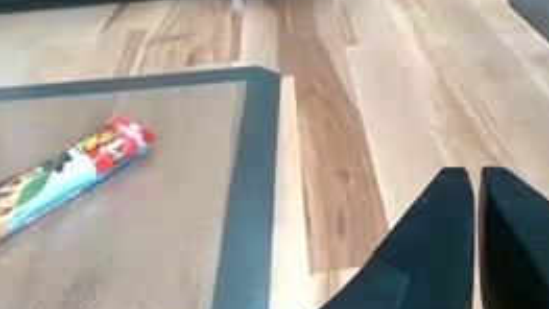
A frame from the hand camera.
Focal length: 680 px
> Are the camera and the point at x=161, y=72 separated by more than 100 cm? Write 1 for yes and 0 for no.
0
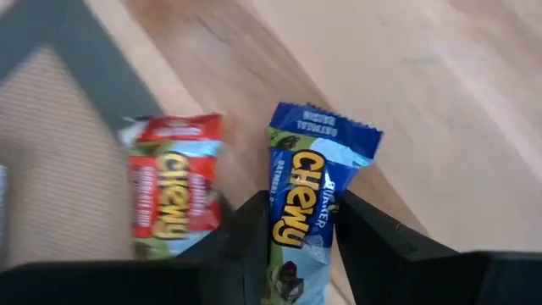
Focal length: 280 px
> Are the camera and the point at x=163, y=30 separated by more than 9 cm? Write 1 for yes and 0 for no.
1
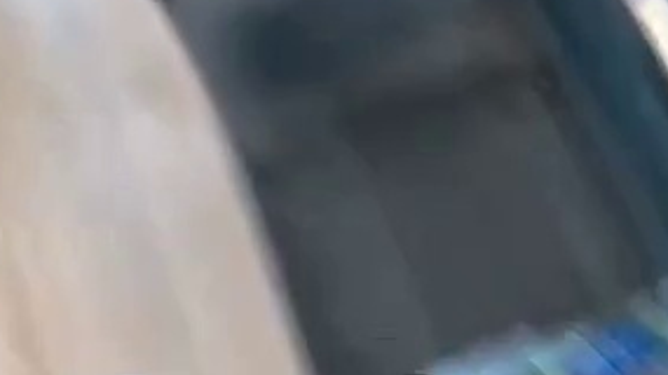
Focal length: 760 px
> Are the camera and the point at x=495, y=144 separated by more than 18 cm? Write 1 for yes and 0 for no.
1
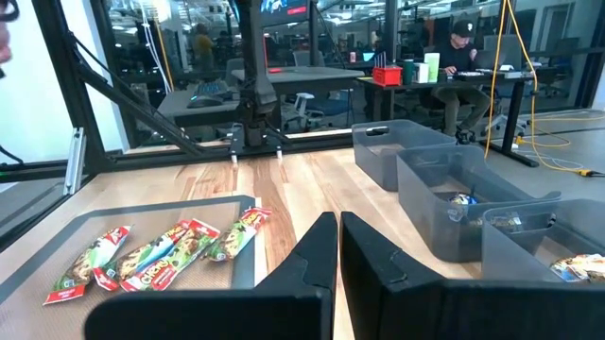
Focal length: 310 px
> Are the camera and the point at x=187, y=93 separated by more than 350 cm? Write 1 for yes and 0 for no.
0
